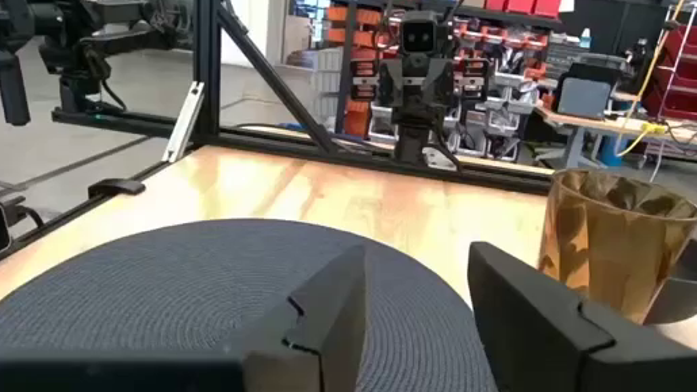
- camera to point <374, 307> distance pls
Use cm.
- 38.6 centimetres
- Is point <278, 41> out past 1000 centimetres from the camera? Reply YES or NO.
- NO
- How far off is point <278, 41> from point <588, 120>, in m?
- 3.717 metres
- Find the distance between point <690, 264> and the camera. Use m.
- 0.423 metres
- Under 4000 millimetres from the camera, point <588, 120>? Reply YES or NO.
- YES
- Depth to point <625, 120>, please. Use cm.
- 209.2 centimetres
